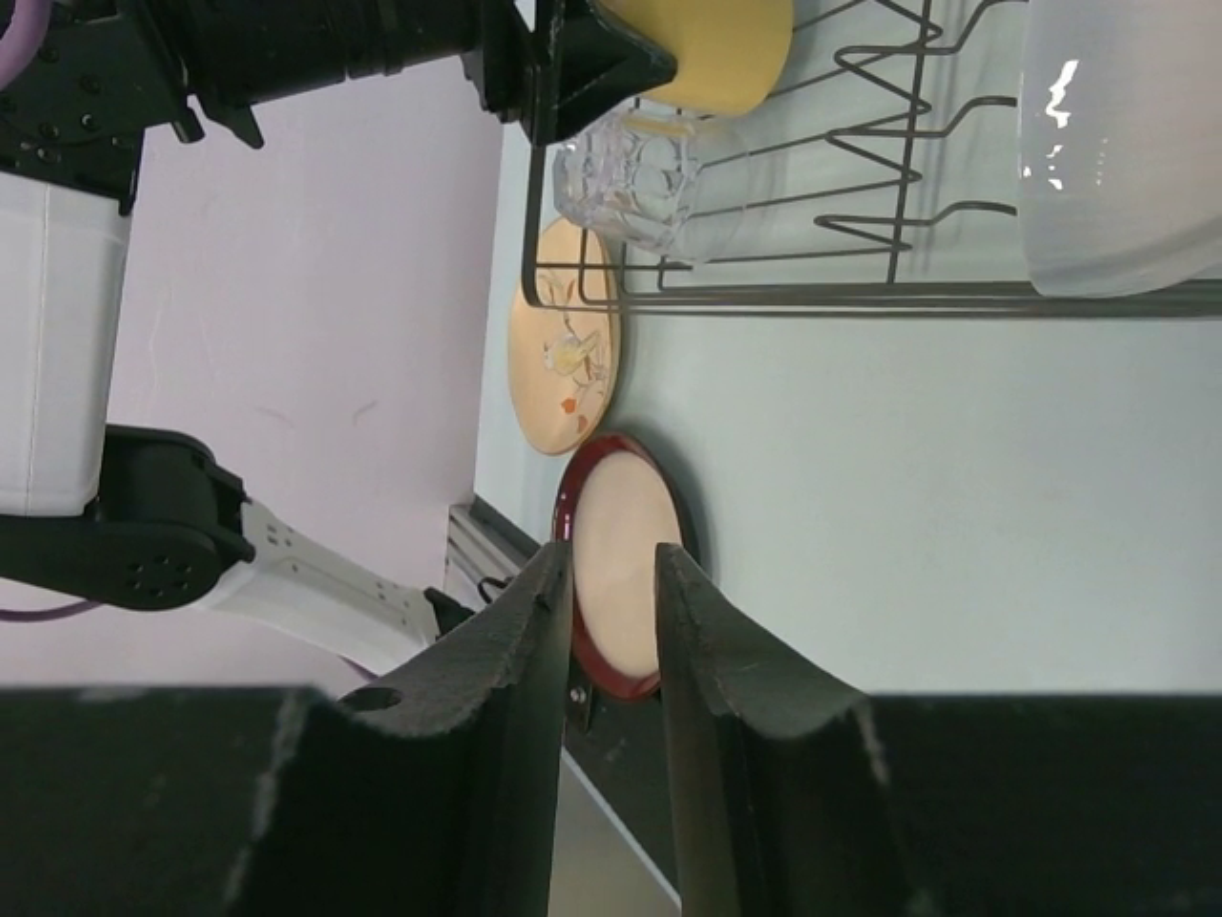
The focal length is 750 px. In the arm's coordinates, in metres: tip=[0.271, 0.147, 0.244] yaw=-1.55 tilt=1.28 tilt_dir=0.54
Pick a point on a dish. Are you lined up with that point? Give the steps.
Dish: at (617, 505)
Where the gripper would land, going straight down: (1166, 537)
Offset right in the image ≈ -0.375 m
Offset up in the image ≈ 0.028 m
Image right, in the arm's axes = (cos(yaw), sin(yaw)) = (cos(-1.55), sin(-1.55)) = (0.021, -1.000)
Image up, in the arm's axes = (-sin(yaw), cos(yaw)) = (1.000, 0.021)
Move = offset right · image right + offset up · image up = -0.375 · (0.021, -1.000) + 0.028 · (1.000, 0.021) = (0.020, 0.376) m
Goal = tip + move = (0.271, 0.147) + (0.020, 0.376) = (0.291, 0.523) m
Distance to move = √(0.020² + 0.376²) = 0.377 m
Lined up (within 0.02 m)? 0.377 ≥ 0.02, so no
